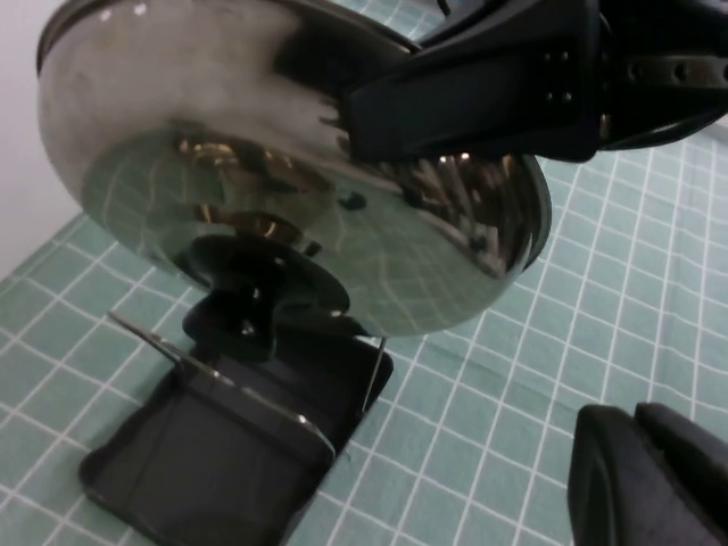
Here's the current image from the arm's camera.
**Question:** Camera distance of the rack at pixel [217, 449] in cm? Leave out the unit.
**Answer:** 50.0

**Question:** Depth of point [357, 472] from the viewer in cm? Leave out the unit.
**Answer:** 50.3

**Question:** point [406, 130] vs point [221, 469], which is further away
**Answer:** point [221, 469]

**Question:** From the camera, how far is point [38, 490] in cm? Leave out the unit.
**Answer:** 46.2

